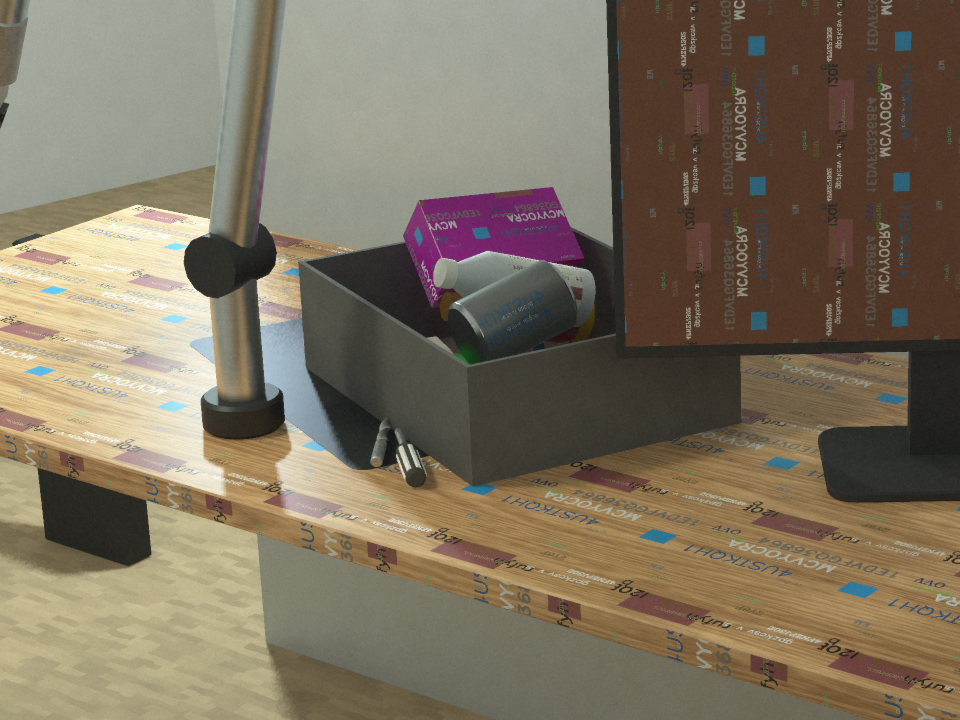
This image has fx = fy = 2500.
Looking through the camera, the can at 513,314 is about 8.0 ft away.
The estimated depth of the box at 489,229 from the camera is 8.7 ft.
The distance from the can at 513,314 to the screwdriver at 409,461 is 0.6 ft.
Between the screwdriver at 409,461 and the spot at 94,19, the lens is nearest to the screwdriver at 409,461.
